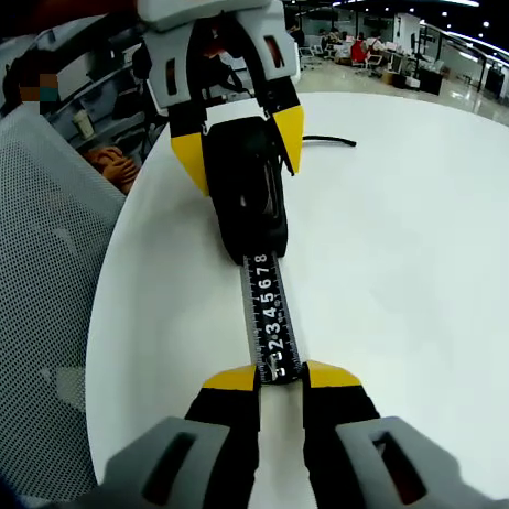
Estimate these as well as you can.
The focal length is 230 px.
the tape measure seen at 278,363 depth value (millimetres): 114
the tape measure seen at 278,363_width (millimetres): 25
